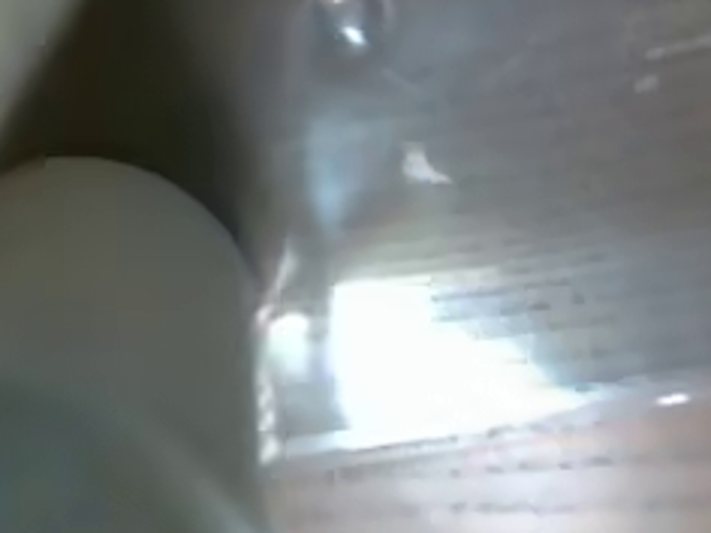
### For the log: distance between the point at (402, 28) and the point at (619, 501)? (in inches) Just the number.
4.0

### Say the depth of the point at (115, 269). (in inches) Just the number.
5.3

### From where this photo was taken, how far away is the point at (275, 43)? (in inches) Just the number.
6.3

### please estimate depth for the point at (604, 224)
(in inches) Just the number.
6.8

### How much distance separates the camera from the point at (591, 281)? (in inches) Just the number.
7.0

### How far away from the viewer does the point at (239, 329) sit? (in inches) Just the number.
6.5

### the point at (402, 28) further from lens than the point at (619, 501)
No

### How far apart are the point at (604, 224) and the point at (239, 329) in real space, point to point? (in inches) Just the number.
2.6

